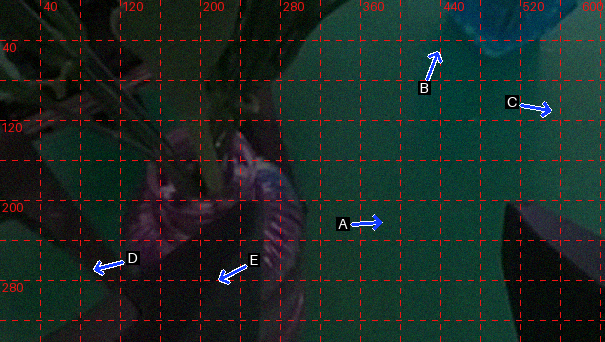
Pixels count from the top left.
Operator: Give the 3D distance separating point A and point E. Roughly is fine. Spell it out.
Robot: Two hundred fifty-two millimetres.
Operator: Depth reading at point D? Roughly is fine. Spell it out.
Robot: Two hundred fifty-three millimetres.
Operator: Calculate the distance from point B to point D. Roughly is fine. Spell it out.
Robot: Two hundred seventeen millimetres.
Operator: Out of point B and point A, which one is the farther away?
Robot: Point B.
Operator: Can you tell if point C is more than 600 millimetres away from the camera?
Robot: Nope.
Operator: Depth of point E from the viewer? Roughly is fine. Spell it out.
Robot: Seventy-seven millimetres.
